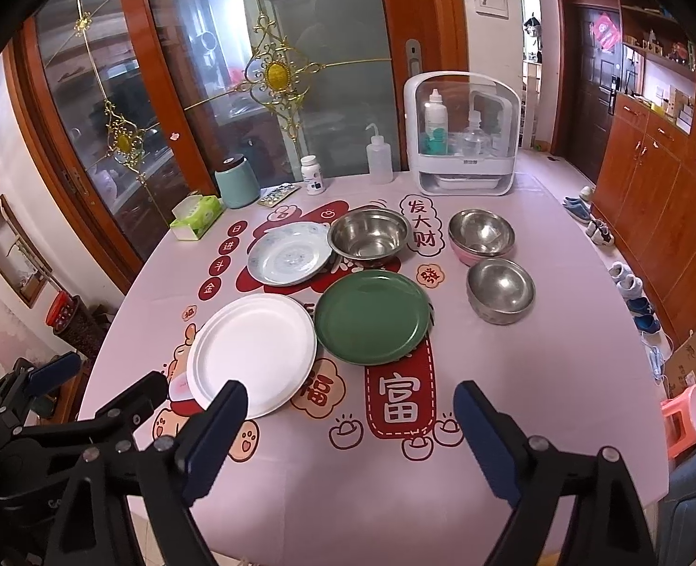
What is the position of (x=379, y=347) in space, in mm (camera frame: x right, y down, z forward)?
(45, 93, 402)

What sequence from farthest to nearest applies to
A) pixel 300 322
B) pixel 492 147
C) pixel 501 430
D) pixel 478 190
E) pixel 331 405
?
1. pixel 478 190
2. pixel 492 147
3. pixel 300 322
4. pixel 331 405
5. pixel 501 430

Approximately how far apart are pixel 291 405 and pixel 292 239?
0.35 metres

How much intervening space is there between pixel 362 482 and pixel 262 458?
0.14 m

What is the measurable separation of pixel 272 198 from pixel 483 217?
1.786 ft

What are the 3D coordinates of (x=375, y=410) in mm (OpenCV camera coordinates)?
(36, 165, 346)

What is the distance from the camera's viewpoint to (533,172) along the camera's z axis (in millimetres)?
2105

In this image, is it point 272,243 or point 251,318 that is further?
point 272,243

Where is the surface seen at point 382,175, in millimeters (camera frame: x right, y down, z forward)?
(89, -280, 710)

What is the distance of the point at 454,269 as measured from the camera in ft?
1.60

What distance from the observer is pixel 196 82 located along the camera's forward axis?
0.59m

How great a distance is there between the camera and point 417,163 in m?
0.59

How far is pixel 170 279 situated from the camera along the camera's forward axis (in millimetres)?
607

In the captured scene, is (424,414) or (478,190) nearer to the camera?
(424,414)

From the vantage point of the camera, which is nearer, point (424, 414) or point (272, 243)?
point (424, 414)

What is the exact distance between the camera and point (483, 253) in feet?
1.38

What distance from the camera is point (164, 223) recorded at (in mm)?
1006

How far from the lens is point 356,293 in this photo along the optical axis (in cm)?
46.9

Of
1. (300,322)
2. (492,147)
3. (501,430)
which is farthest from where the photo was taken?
(492,147)

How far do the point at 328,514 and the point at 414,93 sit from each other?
2.324 ft

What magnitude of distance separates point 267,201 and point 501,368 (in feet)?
2.26

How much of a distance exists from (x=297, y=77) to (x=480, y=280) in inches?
26.08

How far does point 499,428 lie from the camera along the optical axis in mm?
78
